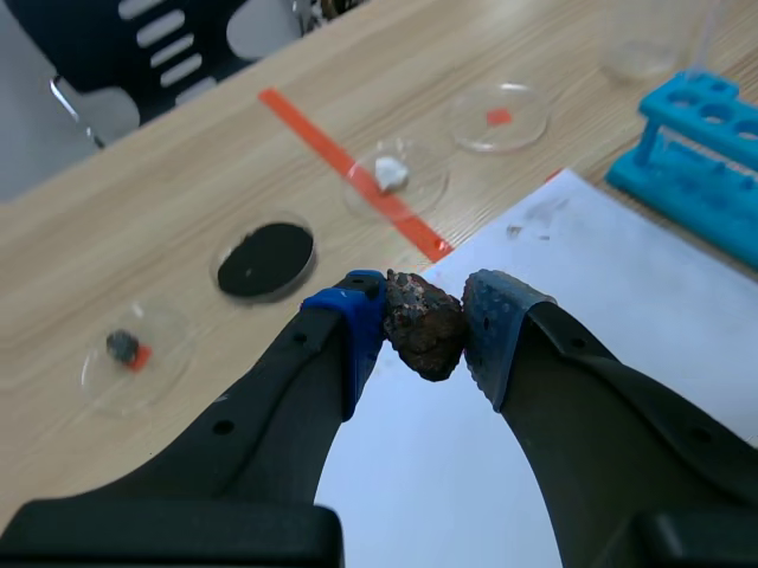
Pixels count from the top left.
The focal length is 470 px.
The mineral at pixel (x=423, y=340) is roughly 2.4 centimeters across.
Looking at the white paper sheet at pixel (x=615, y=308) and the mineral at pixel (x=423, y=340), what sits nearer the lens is the mineral.
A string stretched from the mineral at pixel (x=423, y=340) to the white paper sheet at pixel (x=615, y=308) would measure 22.0 centimeters.
